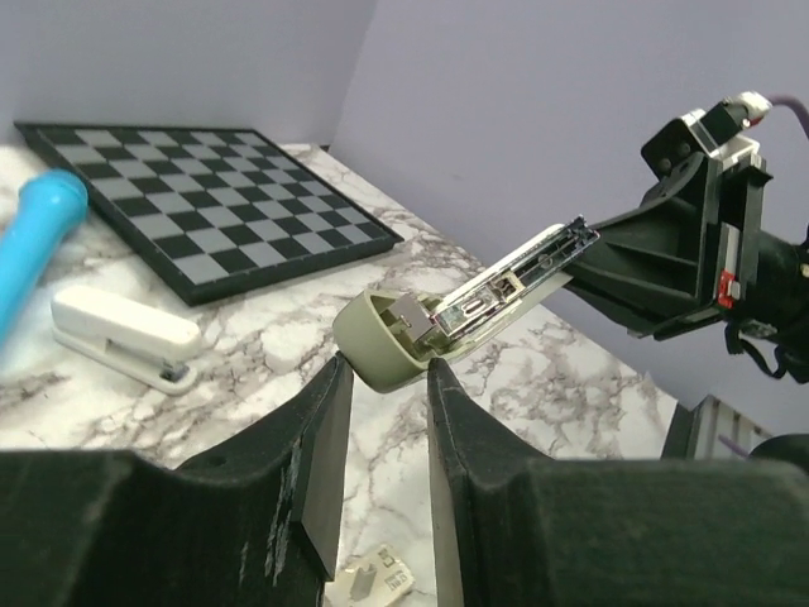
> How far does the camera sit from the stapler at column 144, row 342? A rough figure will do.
33 cm
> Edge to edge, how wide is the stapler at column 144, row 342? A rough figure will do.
5 cm
